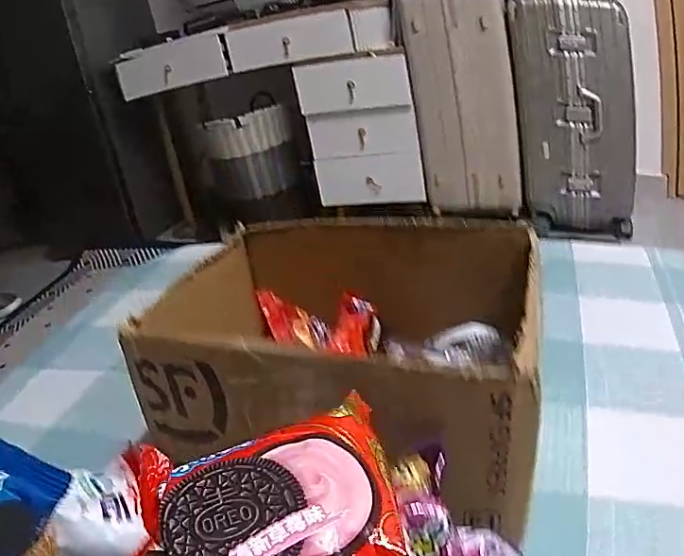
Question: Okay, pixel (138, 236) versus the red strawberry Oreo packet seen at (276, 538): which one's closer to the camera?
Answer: the red strawberry Oreo packet seen at (276, 538)

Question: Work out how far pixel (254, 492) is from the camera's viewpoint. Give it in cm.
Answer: 10.6 cm

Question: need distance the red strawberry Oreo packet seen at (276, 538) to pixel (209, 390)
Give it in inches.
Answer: 6.5 in

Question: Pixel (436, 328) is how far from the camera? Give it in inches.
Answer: 14.8 in

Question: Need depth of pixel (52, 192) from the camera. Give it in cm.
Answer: 215.2 cm

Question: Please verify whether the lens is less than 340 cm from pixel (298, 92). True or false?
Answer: true

